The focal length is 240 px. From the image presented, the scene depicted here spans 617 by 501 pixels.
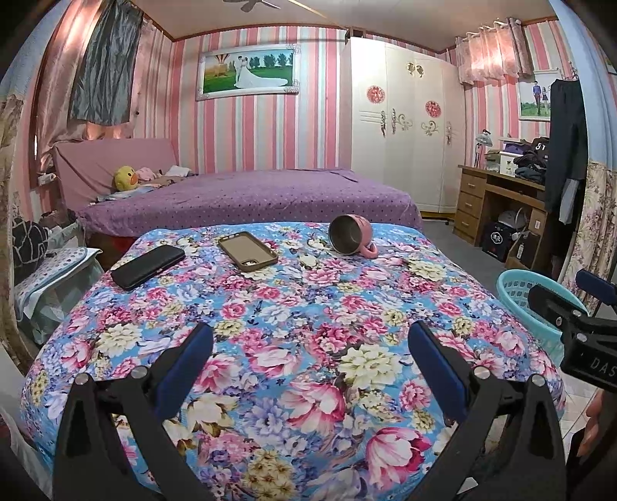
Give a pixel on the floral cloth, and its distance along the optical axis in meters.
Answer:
[292, 308], 0.306 meters

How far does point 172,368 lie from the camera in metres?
0.069

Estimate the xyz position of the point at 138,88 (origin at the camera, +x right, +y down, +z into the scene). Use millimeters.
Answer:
(-1722, -1663, 1471)

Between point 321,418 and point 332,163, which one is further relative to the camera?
point 332,163

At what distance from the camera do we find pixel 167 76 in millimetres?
2126

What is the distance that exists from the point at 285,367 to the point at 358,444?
10.5cm

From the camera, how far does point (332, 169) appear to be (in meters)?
2.632

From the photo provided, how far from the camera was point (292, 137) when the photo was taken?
2.781m

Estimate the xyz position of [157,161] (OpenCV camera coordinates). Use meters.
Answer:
(-1.757, -1.060, 2.196)

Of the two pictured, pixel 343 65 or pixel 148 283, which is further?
pixel 343 65

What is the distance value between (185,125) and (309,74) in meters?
1.764

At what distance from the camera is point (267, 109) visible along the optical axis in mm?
2591

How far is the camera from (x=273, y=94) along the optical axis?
251.5 centimetres

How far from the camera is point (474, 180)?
5.962 feet

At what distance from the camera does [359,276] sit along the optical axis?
1.258 feet

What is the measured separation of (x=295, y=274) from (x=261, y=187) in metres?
1.100

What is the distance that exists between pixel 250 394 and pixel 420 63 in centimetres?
328.5

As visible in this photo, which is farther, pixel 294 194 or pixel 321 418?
pixel 294 194
